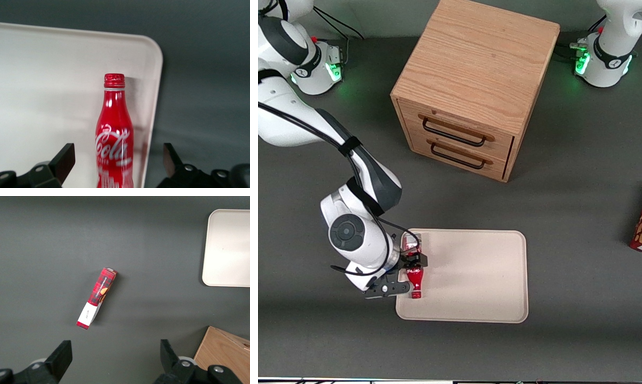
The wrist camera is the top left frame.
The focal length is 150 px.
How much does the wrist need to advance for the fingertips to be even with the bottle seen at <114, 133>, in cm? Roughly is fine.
3 centimetres
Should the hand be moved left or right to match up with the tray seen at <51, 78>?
left
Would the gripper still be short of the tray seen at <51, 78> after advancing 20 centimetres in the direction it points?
no
